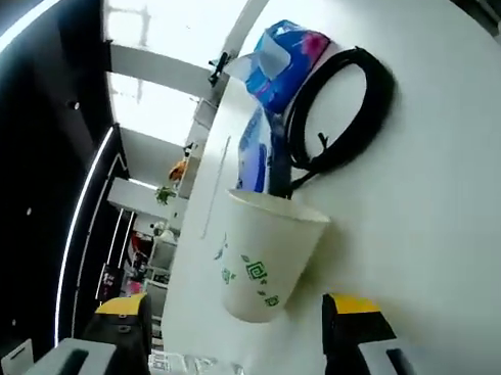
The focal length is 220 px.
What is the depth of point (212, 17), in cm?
191.9
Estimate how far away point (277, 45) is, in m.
0.240
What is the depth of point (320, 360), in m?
0.101
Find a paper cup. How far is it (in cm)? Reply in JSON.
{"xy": [273, 233], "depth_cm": 12.3}
